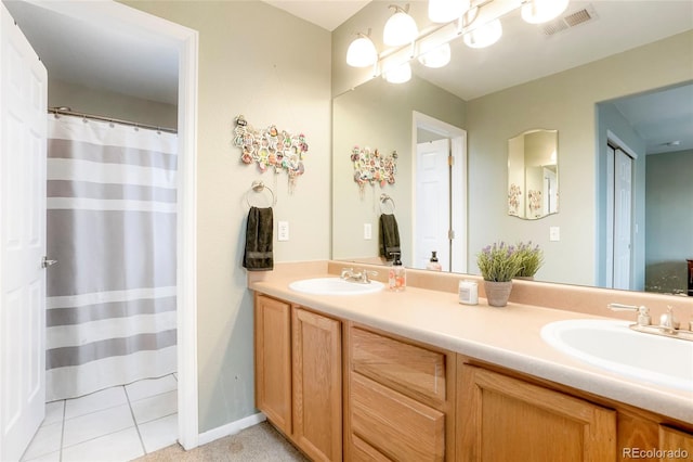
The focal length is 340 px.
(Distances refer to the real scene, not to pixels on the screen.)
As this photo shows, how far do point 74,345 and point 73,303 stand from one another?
0.93ft

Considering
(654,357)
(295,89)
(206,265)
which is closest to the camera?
(654,357)

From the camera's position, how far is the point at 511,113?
4.77 ft

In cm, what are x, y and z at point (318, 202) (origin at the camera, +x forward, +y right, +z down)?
(223, -18, -19)

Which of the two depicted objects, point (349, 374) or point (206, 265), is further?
point (206, 265)

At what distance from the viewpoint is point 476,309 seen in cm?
126

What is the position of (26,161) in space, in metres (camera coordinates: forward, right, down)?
(1.68, -1.57, -0.34)

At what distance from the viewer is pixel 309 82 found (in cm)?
219

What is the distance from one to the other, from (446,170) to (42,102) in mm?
2233

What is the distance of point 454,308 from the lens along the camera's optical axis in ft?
4.24

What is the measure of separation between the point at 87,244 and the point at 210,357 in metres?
1.35

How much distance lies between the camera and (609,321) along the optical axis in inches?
42.4

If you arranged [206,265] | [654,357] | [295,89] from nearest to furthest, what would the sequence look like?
[654,357] < [206,265] < [295,89]

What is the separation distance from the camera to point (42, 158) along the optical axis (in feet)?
6.17

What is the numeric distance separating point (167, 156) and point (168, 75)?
25.0 inches

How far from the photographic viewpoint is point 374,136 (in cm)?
212

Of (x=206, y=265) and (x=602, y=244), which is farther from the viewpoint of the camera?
(x=206, y=265)

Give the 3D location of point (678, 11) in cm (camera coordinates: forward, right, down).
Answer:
(104, 101, -67)

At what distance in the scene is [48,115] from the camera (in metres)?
2.25

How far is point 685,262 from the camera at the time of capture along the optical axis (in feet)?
3.39

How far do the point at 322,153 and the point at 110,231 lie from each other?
164 cm

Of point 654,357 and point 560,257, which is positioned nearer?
point 654,357

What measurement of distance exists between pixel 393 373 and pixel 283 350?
2.35ft
